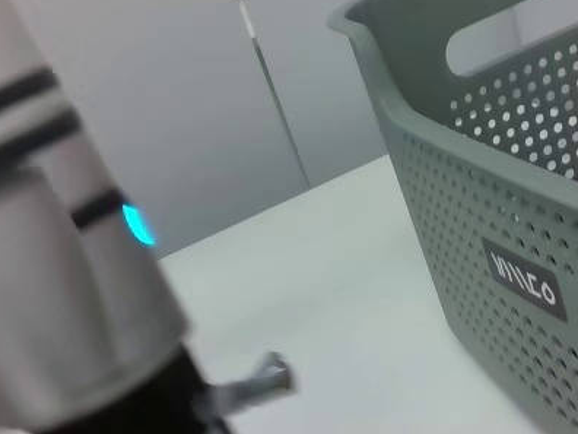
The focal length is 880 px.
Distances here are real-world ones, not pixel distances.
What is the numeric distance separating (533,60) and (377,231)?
0.188m

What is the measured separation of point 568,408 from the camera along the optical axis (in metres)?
0.344

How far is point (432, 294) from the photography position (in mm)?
536

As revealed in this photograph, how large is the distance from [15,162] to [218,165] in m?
0.613

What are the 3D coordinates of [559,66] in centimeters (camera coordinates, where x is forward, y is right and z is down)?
(50.3, 15.5, -8.6)

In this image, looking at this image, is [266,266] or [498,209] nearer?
[498,209]

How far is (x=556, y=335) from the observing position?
32.5 centimetres

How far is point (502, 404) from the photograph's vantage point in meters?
0.425

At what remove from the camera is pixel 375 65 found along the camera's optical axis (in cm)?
38.7

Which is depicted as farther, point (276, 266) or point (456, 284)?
point (276, 266)

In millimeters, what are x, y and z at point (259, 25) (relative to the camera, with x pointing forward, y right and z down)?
(808, -27, -173)

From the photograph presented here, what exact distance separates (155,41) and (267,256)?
0.246m

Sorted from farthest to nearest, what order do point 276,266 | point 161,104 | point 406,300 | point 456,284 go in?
point 161,104
point 276,266
point 406,300
point 456,284

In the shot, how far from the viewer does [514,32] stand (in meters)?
0.830

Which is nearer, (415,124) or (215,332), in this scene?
(415,124)

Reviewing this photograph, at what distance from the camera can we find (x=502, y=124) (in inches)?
19.78

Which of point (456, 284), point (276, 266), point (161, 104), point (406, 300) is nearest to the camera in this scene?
point (456, 284)

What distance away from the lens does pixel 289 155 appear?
0.853 meters

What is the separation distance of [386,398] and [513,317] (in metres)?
0.122

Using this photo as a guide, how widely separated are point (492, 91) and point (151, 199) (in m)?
0.430

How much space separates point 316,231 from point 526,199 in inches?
15.03

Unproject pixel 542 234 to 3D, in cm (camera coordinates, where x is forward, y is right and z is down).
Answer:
(30.1, 8.7, 0.6)

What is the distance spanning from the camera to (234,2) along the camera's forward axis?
2.615 ft
